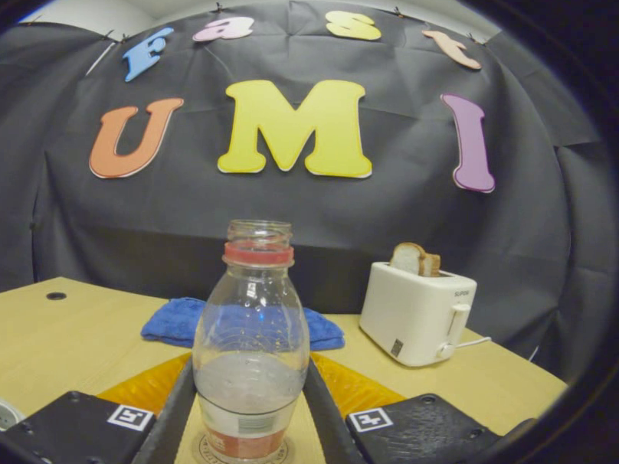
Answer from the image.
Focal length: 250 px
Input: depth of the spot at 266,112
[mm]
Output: It's about 566 mm away.
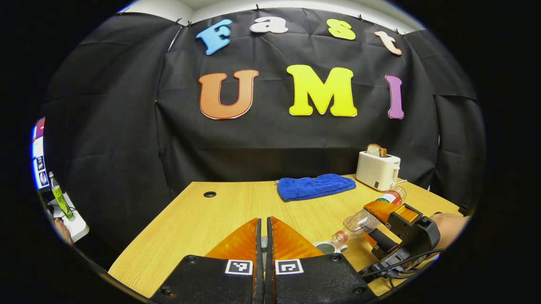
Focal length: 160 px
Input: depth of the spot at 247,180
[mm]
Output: It's about 715 mm away.
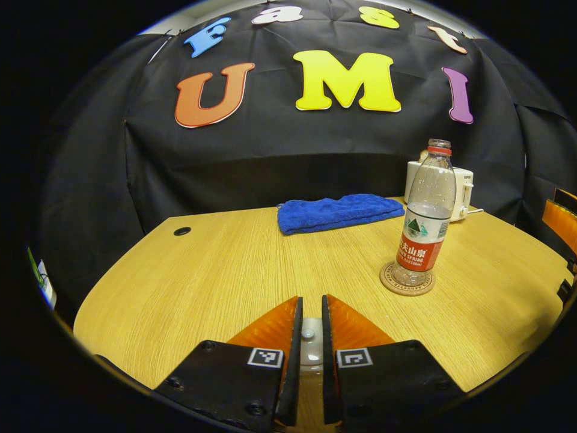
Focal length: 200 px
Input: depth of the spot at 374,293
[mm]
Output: It's about 226 mm away.
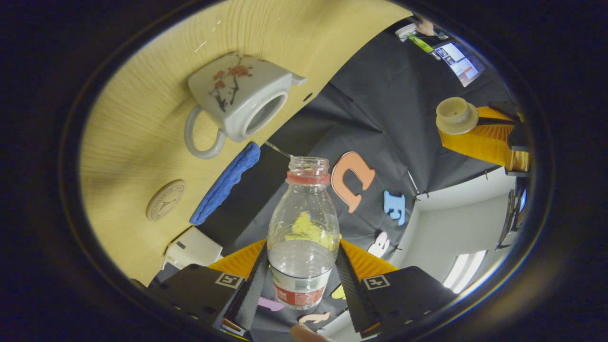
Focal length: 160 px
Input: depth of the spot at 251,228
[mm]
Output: It's about 596 mm away.
